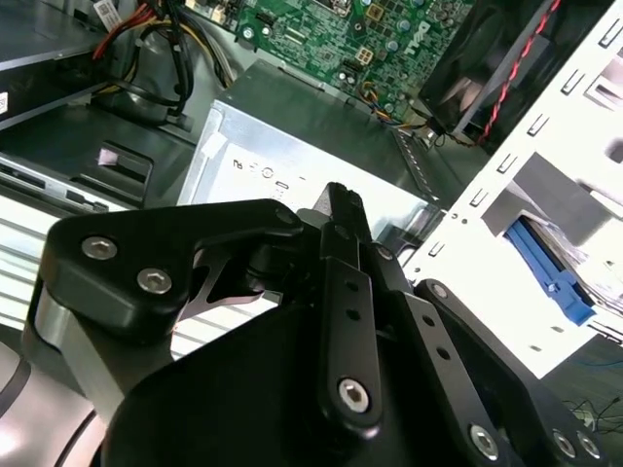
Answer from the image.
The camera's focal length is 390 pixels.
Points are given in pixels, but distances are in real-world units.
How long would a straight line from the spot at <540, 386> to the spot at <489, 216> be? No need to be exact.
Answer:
33 centimetres
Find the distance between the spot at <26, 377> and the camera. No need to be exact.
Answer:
40 centimetres
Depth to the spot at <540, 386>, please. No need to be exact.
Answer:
9 centimetres
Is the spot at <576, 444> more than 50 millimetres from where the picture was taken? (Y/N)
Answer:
Y
